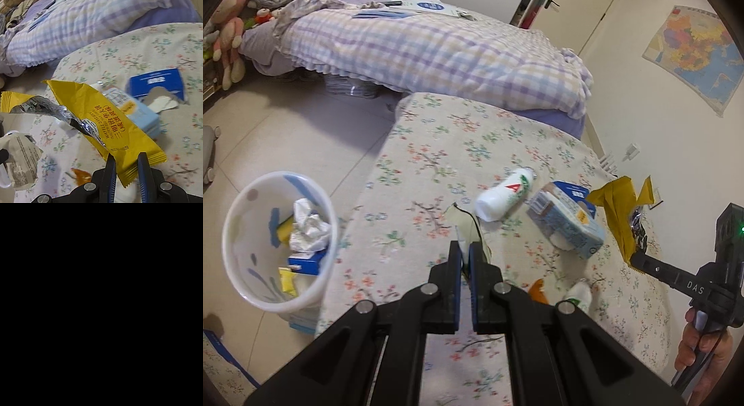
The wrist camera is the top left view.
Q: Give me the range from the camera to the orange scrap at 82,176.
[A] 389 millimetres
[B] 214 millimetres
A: B
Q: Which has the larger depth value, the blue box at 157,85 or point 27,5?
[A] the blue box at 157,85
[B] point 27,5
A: B
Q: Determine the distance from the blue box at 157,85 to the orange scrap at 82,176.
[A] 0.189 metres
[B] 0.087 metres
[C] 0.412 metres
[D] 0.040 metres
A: A
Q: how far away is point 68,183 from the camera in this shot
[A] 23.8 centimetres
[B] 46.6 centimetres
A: A
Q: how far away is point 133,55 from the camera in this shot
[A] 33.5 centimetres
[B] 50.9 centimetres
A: A
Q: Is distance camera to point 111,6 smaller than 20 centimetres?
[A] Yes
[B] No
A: B
